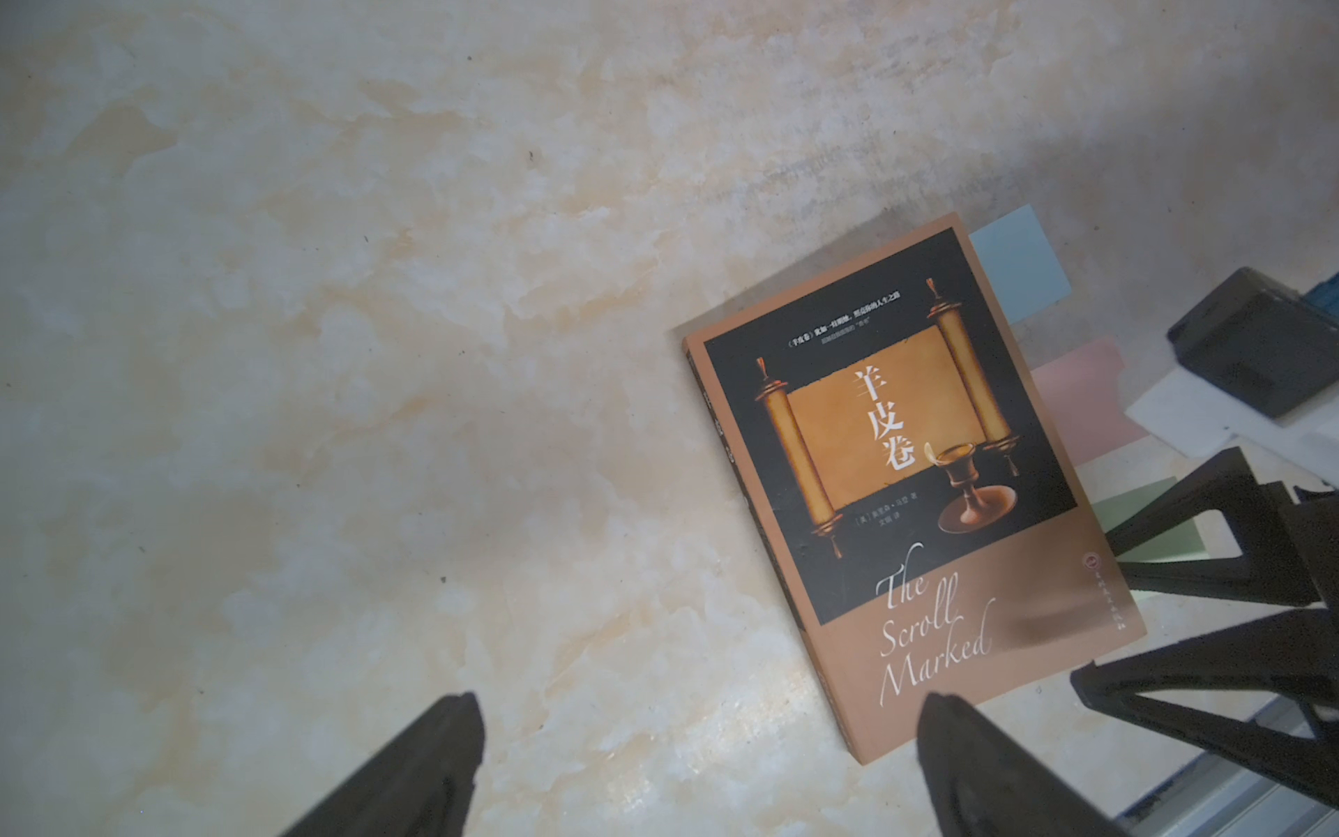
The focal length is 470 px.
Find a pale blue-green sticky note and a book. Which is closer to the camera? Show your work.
Pale blue-green sticky note: pixel (1020, 263), depth ≈ 26.3 cm
Book: pixel (927, 521), depth ≈ 20.6 cm
Depths: 20.6 < 26.3
Answer: book
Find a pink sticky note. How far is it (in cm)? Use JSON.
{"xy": [1076, 381], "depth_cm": 26.4}
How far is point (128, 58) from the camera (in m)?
0.209
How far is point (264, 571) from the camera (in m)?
0.196
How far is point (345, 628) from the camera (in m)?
0.197
